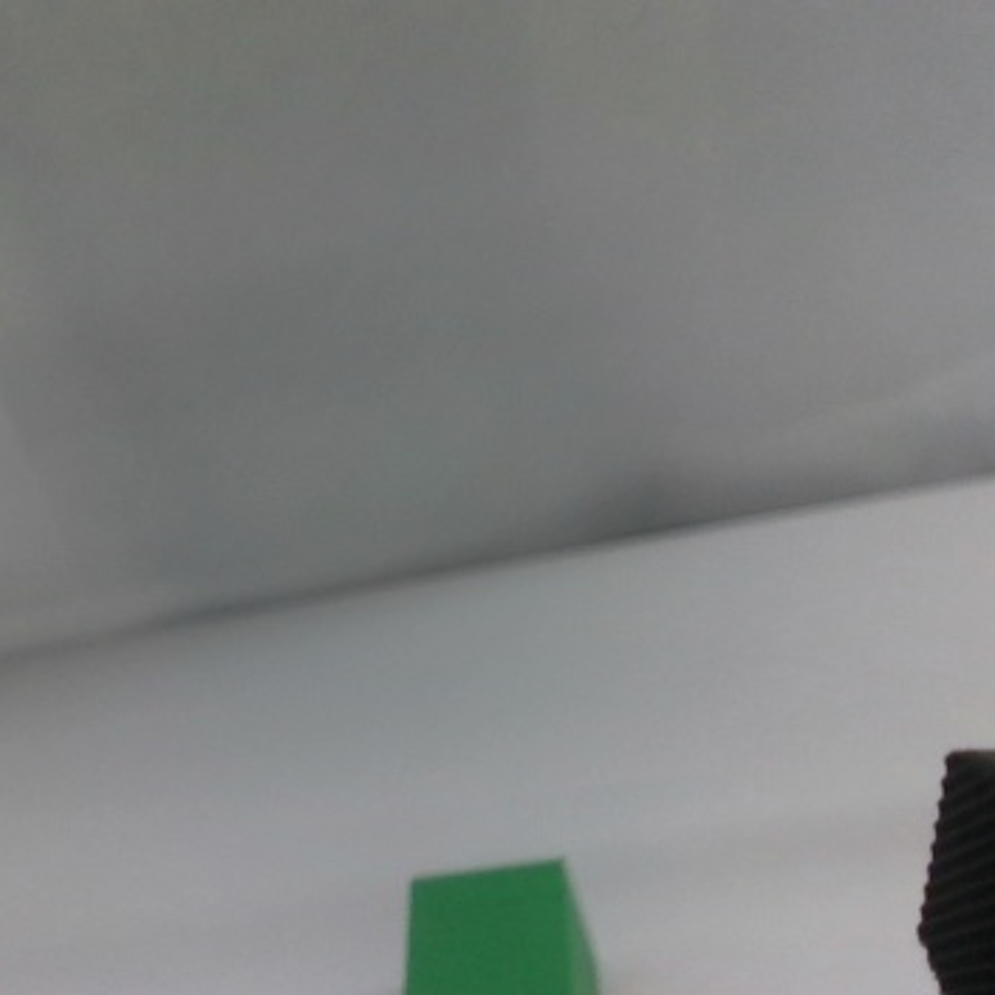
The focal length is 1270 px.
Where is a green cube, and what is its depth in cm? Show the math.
Location: (498, 948)
Endpoints: (408, 938), (586, 938)
Span in pixels = 586 − 408 = 178 px
Physical span ≈ 5.1 cm
Distance = focal length × physical span ÷ span in pixels = 1270 × 5.1 ÷ 178 = 36.4 cm
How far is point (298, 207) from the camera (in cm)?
53.5
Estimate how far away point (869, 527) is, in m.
0.558
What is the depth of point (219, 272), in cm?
55.1
